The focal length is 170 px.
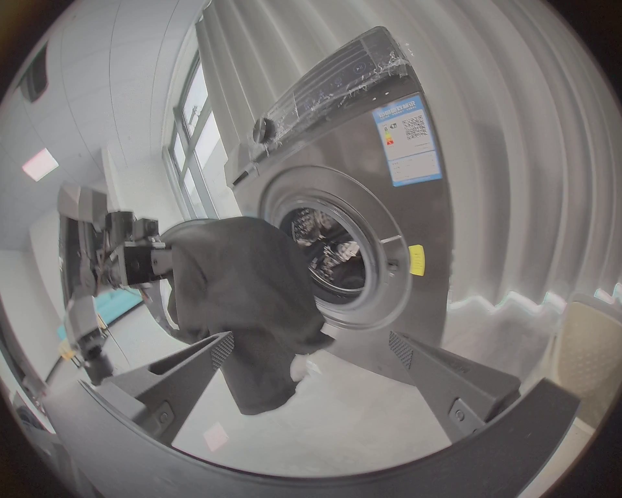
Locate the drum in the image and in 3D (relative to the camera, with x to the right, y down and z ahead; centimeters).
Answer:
(329,253), at (8.6, 2.0, 79.1)

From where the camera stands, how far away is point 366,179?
23.9 cm

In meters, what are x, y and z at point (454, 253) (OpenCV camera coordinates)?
(0.209, 0.007, 0.202)

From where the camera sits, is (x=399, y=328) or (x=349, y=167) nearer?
(x=349, y=167)

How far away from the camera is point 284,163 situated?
32.5 centimetres

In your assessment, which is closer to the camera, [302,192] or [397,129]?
[397,129]

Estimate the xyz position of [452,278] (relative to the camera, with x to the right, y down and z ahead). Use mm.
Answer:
(223, 46, 215)

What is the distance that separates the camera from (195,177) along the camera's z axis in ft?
7.328

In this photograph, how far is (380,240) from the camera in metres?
0.282

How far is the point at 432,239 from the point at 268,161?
0.357m

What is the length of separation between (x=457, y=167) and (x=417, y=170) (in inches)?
2.14

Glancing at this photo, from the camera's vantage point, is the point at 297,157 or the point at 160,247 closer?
the point at 160,247

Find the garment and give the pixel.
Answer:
[250, 305]

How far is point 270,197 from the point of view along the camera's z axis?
1.395 ft

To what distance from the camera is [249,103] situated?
2.486ft

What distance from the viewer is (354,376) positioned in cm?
50.3

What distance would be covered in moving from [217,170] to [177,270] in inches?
93.45

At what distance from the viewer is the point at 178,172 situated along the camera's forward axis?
2.813 metres

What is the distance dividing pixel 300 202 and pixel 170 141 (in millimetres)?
4143
